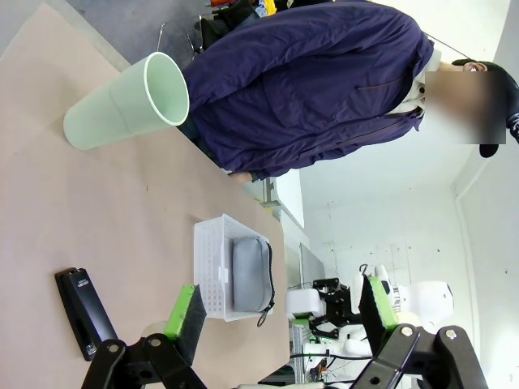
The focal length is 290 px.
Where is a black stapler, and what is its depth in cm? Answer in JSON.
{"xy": [92, 328], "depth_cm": 27.2}
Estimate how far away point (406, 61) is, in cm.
55.4
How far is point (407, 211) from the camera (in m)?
3.360
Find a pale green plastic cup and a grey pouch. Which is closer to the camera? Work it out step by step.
Pale green plastic cup: pixel (147, 100), depth ~ 27.1 cm
Grey pouch: pixel (253, 287), depth ~ 70.6 cm
Compare the depths: 27.1 < 70.6
Answer: pale green plastic cup
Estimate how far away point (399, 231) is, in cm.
331.9
